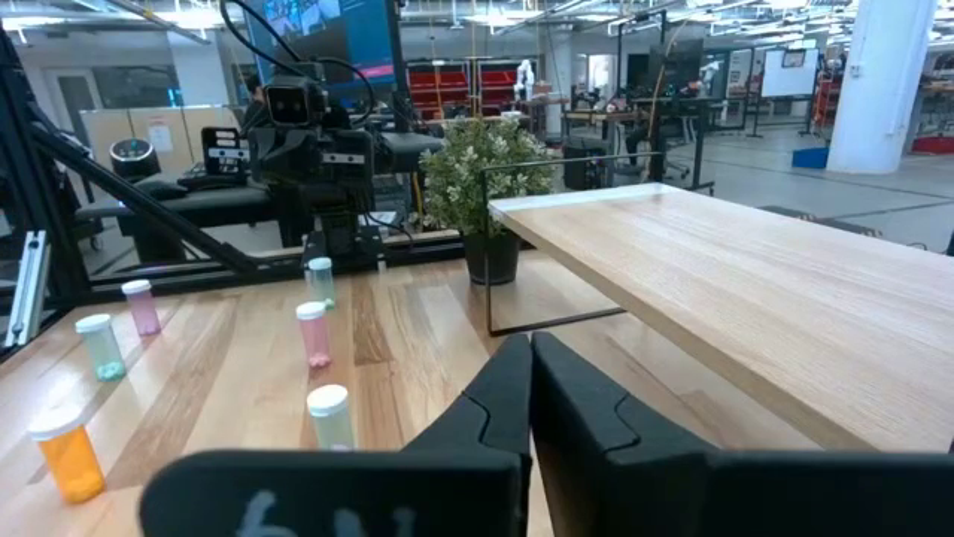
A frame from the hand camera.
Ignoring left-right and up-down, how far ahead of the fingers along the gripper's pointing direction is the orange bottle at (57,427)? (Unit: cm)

The forward distance from the fingertips along the tool axis to the orange bottle at (57,427) is 16.5 centimeters.

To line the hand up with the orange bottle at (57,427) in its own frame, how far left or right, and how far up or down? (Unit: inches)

To line the gripper up with the orange bottle at (57,427) in its own frame, it should move 11.6 inches to the left and 5.9 inches down.

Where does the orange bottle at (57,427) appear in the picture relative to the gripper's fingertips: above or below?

The orange bottle at (57,427) appears below the gripper's fingertips in the picture.

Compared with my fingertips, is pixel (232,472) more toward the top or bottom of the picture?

Pixel (232,472) is closer to the bottom edge than the fingertips.

